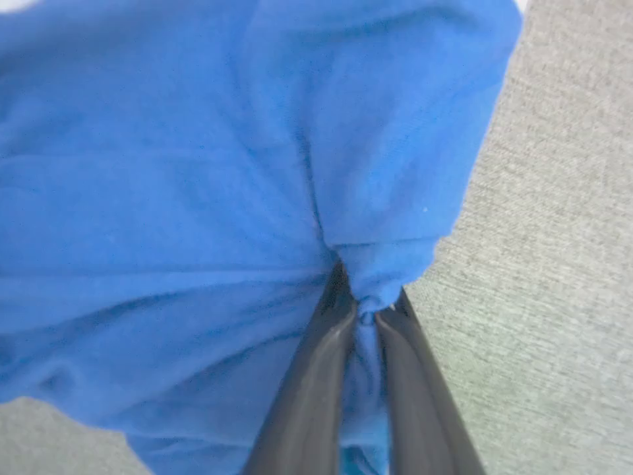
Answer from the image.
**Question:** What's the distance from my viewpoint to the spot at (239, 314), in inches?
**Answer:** Roughly 3.9in

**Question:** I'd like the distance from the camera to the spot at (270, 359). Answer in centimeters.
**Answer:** Roughly 9.8cm

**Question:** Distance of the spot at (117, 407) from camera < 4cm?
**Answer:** No

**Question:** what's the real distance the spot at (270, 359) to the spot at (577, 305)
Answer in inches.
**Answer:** Roughly 3.9in

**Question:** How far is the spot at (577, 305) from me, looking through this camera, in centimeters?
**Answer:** Roughly 9.7cm

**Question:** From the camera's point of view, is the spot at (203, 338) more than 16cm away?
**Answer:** No

